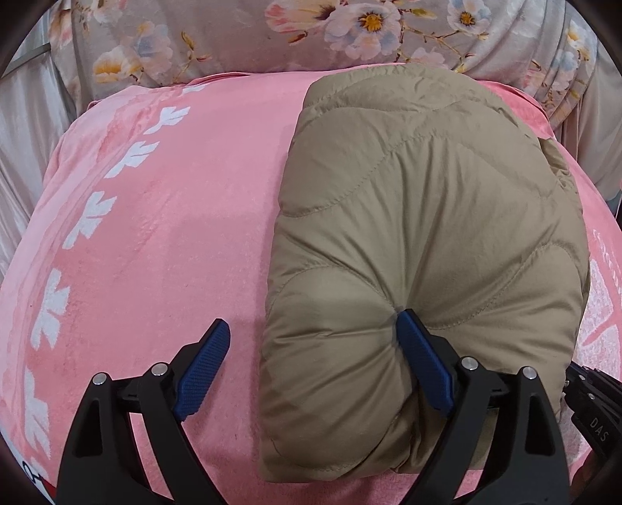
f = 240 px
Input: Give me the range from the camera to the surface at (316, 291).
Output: ~105 mm
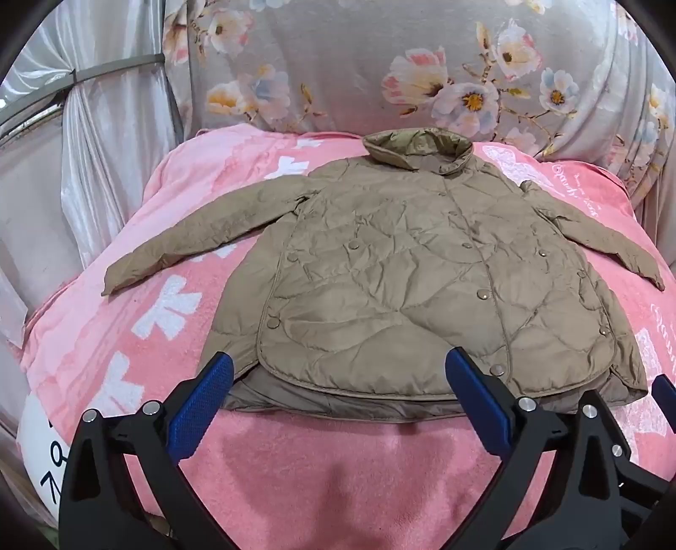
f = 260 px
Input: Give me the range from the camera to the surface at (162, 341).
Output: ~258 mm
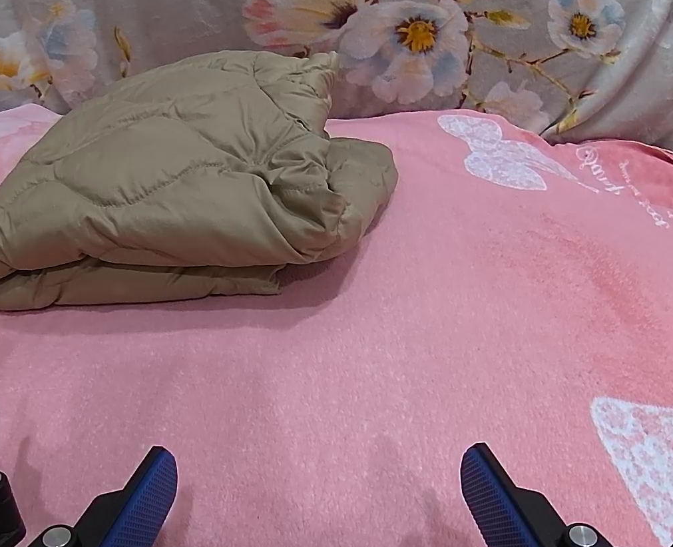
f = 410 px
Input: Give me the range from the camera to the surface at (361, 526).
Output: ~124 mm
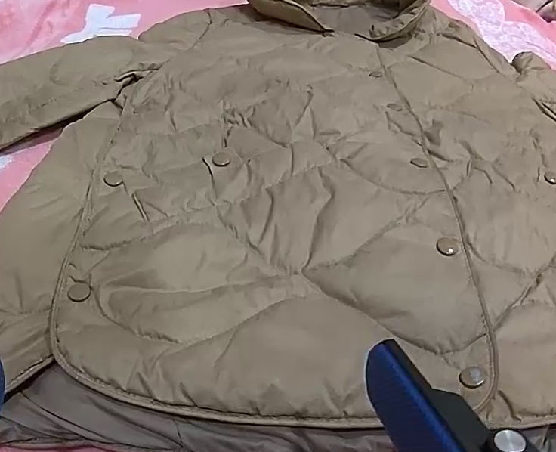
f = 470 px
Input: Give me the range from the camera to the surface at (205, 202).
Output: ~294 mm
